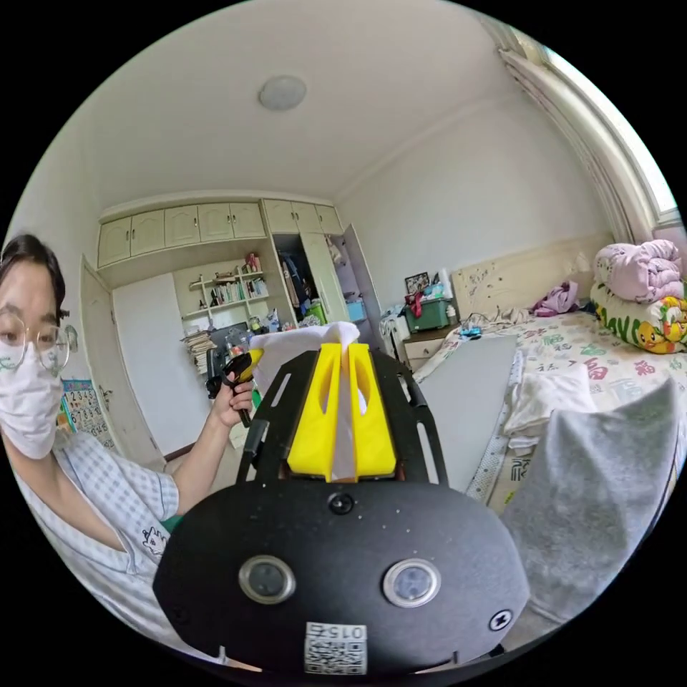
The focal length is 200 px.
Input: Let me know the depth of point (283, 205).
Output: 2625 mm
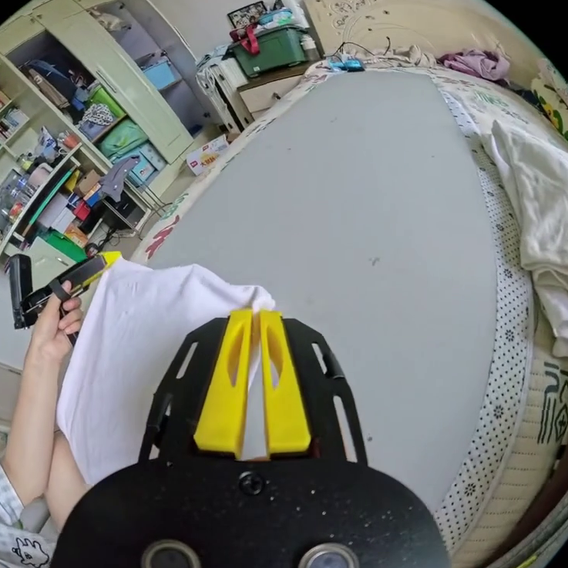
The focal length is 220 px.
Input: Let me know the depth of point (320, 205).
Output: 268 mm
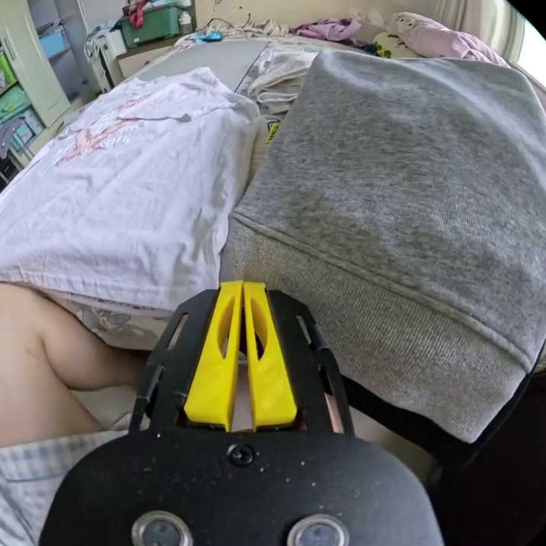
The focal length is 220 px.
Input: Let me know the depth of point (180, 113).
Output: 346 mm
